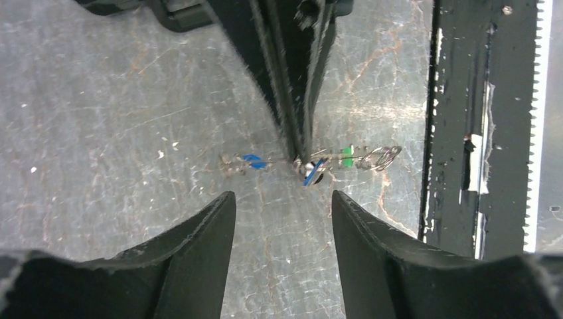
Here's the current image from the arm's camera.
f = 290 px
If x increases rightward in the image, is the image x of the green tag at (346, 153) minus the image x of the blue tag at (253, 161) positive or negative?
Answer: Positive
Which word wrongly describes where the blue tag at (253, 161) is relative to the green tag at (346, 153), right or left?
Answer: Right
